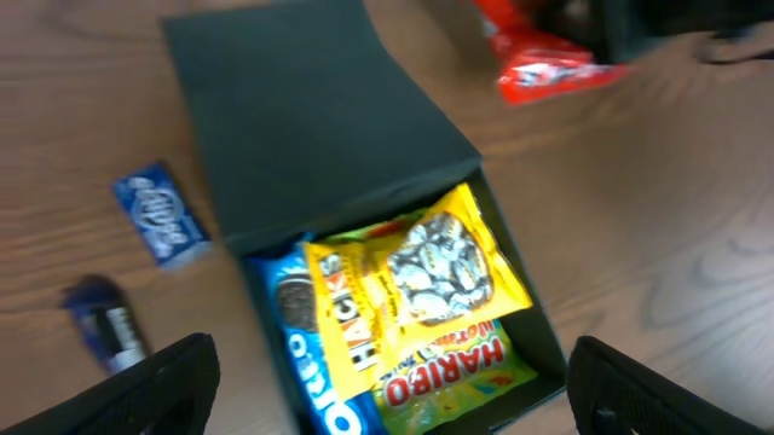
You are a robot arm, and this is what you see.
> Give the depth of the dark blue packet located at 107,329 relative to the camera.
About 26.3 cm
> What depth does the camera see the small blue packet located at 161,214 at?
About 29.4 cm
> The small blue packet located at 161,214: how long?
About 7.8 cm
